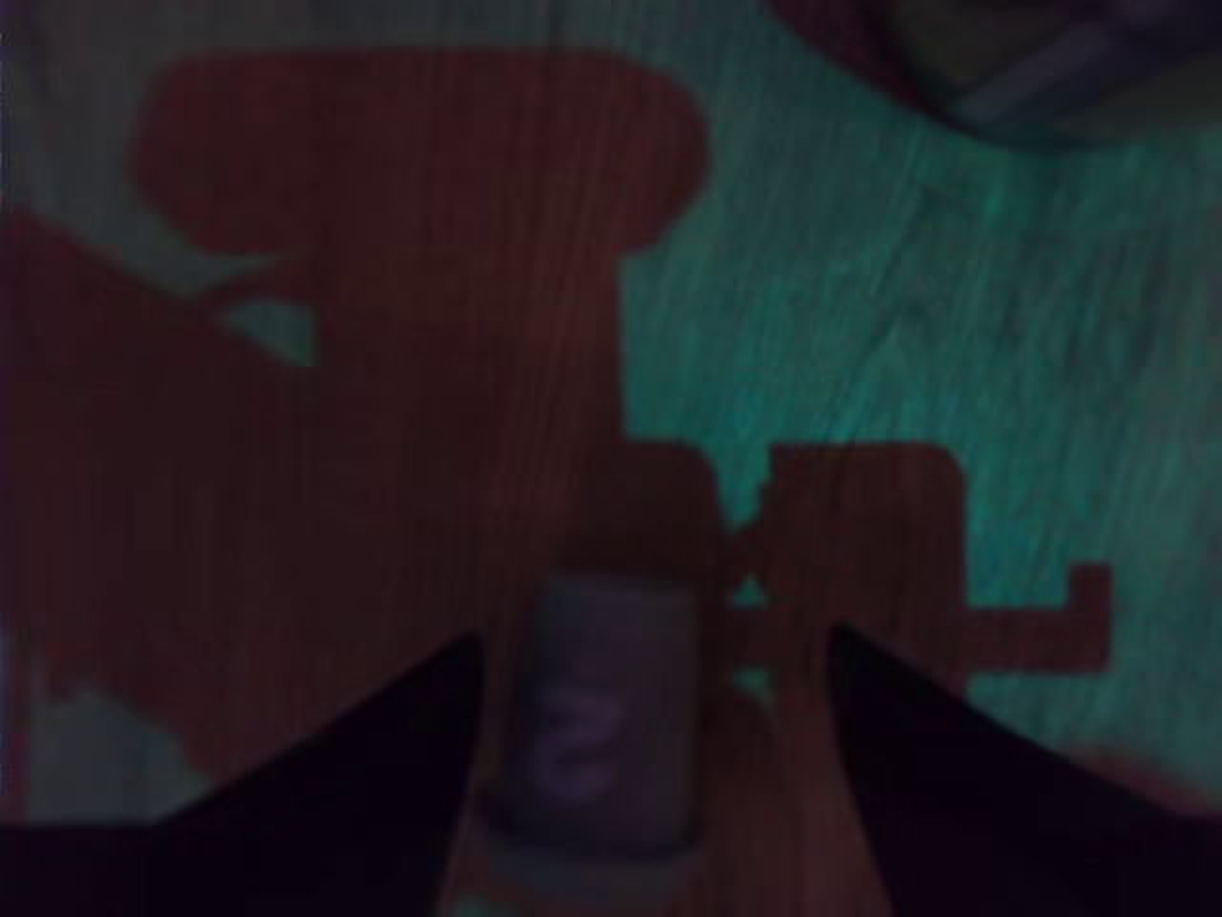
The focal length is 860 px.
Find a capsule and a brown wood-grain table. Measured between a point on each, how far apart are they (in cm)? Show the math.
Capsule: at (598, 736), depth ≈ 12.9 cm
Brown wood-grain table: at (955, 365), depth ≈ 13.7 cm
Gap across the image ≈ 8.0 cm
Depth gap = 13.7 − 12.9 = 0.8 cm
Distance = √(gap across the image² + depth gap²) = √(8.0² + 0.8²) = 8.0 cm
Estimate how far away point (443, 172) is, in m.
0.14
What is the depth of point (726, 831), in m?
0.15
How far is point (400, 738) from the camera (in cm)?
9.5
